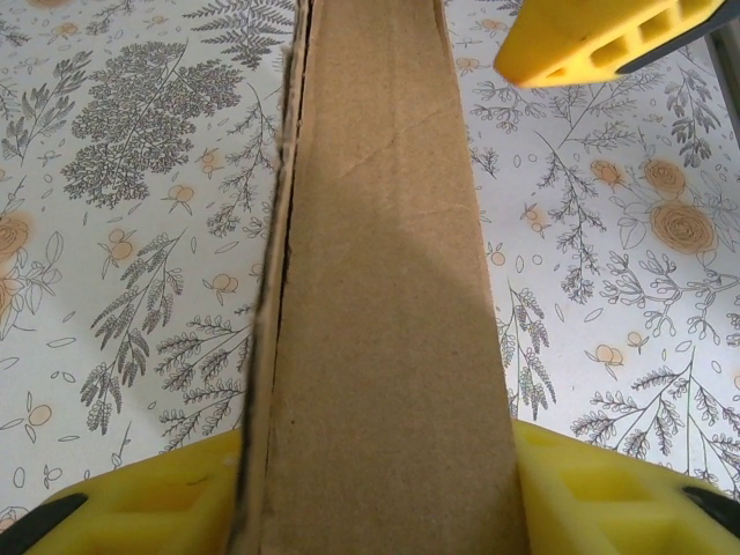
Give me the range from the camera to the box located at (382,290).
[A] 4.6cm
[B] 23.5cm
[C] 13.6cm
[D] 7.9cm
[D] 7.9cm
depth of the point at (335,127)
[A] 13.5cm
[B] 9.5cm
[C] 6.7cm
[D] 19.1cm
[B] 9.5cm
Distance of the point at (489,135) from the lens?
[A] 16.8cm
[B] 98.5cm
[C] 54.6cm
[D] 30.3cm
[D] 30.3cm
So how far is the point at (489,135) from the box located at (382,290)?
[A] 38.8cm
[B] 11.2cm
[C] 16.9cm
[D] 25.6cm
[D] 25.6cm
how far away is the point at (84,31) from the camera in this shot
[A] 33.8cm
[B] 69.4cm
[A] 33.8cm
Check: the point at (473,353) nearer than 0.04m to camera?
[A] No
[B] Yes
[A] No
